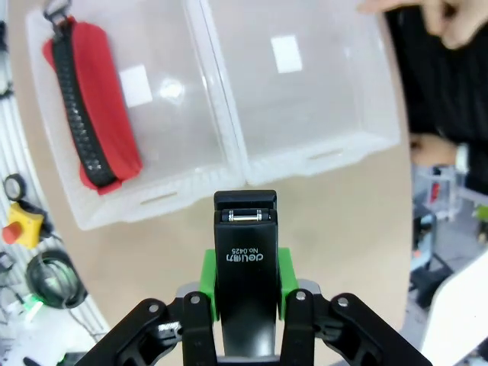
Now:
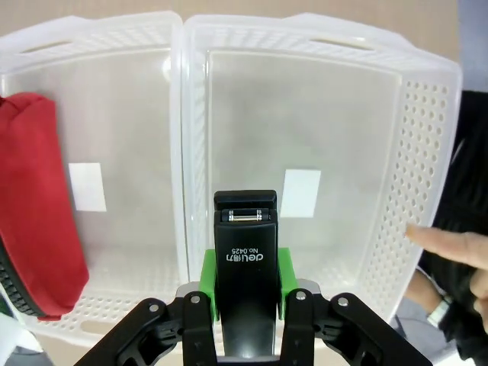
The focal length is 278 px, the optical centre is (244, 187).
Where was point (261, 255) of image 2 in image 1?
moved
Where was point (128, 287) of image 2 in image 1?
[177, 169]
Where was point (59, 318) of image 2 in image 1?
[120, 184]
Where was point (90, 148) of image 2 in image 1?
[136, 58]
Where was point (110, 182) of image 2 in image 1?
[153, 77]
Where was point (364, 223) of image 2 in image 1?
[342, 69]
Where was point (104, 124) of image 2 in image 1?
[144, 40]
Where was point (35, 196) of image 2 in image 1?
[102, 80]
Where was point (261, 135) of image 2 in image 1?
[247, 22]
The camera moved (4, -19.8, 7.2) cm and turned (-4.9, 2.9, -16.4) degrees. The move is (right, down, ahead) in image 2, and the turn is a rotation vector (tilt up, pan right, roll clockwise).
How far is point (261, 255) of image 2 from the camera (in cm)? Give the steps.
Match in image 1: it moved, so can't triangulate
Depth by eye ≈ 11.2 cm
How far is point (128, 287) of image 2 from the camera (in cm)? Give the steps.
Match in image 1: (177, 169)
Lens distortion: too large to triangulate
Depth by eye ≈ 28.9 cm
